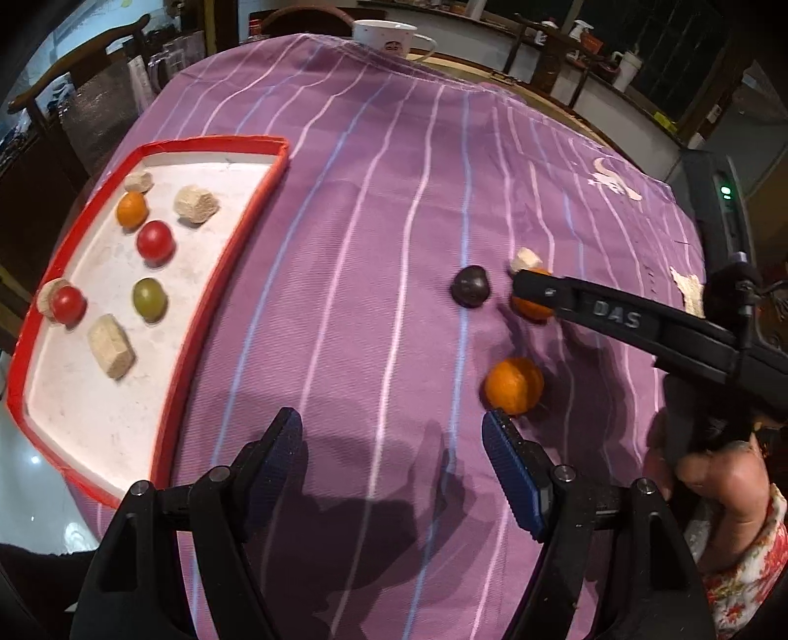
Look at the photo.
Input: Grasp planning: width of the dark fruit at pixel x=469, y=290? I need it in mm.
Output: 26 millimetres
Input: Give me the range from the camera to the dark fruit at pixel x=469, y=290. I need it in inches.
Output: 7.5 inches
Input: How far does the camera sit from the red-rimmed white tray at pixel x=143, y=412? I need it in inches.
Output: 5.4 inches
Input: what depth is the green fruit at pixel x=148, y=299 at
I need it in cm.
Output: 14.7 centimetres
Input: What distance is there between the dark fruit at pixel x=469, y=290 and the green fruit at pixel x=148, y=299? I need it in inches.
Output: 8.3 inches
